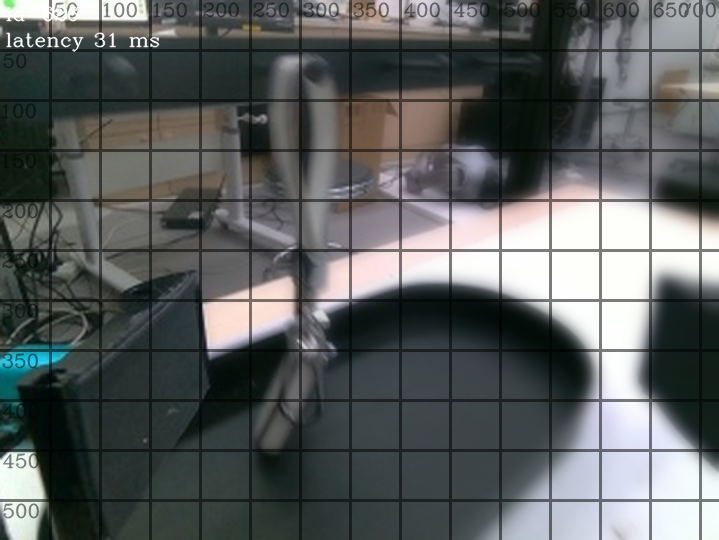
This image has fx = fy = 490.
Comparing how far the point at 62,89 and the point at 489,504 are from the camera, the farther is the point at 489,504.
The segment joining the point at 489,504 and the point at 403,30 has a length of 300.3 cm.
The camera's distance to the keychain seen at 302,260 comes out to 20.8 cm.
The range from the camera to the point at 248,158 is 233.4 cm.
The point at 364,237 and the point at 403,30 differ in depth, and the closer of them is the point at 364,237.
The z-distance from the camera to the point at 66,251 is 184.8 cm.
